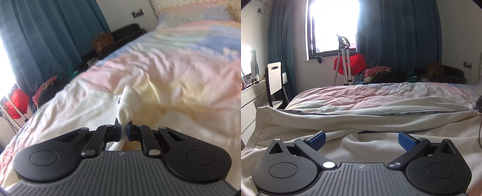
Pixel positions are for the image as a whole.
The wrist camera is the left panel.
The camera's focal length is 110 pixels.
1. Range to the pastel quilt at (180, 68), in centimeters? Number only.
27.2
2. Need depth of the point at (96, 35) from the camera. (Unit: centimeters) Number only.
153.2
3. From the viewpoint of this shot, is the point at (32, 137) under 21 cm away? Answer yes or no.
no
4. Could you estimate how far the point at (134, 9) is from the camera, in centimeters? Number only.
109.7
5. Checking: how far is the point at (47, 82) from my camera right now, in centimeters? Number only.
111.9
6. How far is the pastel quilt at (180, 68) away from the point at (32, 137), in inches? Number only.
21.3
